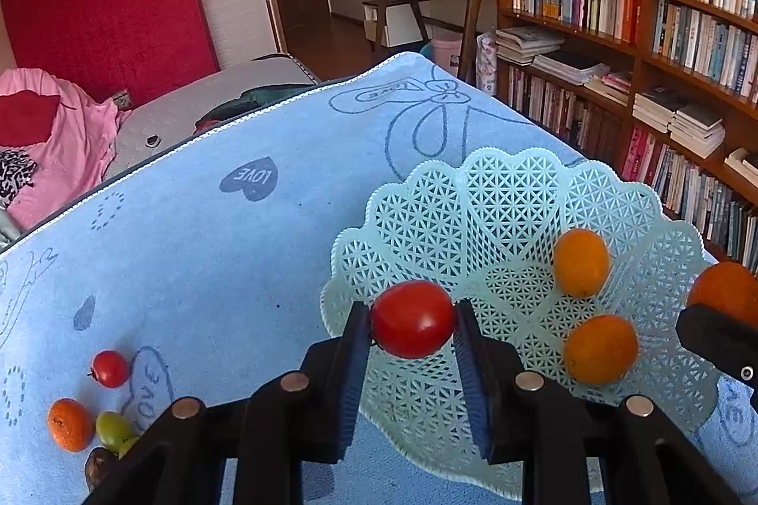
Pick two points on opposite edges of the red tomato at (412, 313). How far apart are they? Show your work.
Actual span ≈ 2.4 cm
Edges: (412, 281), (412, 358)
Span in pixels = 358 - 281 = 77 px
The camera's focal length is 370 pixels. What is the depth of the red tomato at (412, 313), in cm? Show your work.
Depth = focal length * actual span / span in pixels = 370 * 2.4 / 77 = 11.5 cm
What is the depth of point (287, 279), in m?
0.253
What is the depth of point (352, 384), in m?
0.082
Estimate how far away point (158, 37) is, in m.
2.094
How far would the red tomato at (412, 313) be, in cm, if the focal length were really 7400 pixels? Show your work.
Depth = focal length * actual span / span in pixels = 7400 * 2.4 / 77 = 230.6 cm
